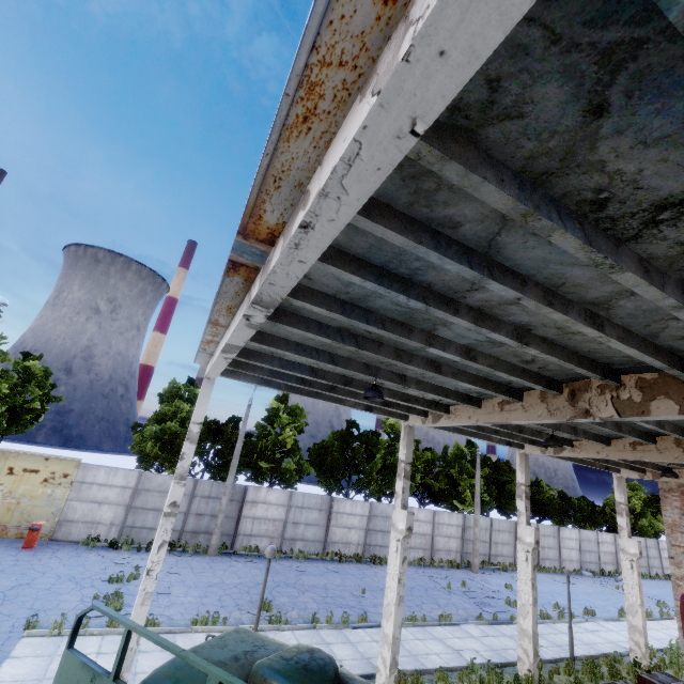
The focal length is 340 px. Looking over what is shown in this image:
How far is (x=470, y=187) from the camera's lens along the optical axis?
8.59 feet

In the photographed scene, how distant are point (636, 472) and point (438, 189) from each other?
66.9ft

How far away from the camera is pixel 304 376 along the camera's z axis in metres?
8.82

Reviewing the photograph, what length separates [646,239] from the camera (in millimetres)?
3188

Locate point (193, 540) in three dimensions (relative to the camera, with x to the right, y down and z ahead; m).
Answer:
(-8.53, 11.43, 19.72)

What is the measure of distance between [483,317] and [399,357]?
2.12 m

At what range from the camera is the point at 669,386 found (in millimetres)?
5926

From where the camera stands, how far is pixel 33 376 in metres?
30.9

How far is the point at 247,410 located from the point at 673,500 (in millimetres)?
22216

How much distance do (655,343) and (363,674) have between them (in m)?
12.0

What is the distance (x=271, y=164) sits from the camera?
2.64 meters

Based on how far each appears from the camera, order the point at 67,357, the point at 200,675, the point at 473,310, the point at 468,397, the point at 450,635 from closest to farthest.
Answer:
1. the point at 200,675
2. the point at 473,310
3. the point at 468,397
4. the point at 450,635
5. the point at 67,357

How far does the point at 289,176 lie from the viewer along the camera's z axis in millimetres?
2734

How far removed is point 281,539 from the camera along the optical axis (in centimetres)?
2173

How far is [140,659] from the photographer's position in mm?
9469

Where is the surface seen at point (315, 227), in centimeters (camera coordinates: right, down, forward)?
(-20, -88, 263)

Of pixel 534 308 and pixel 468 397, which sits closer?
pixel 534 308

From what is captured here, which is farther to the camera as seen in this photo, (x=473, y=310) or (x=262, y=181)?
(x=473, y=310)

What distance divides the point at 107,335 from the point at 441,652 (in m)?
87.9

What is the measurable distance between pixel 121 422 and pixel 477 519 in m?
77.9

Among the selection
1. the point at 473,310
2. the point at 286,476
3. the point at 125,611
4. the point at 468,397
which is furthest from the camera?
the point at 286,476

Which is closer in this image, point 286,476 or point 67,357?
point 286,476

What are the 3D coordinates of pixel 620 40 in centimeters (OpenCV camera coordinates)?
(149, -161, 183)
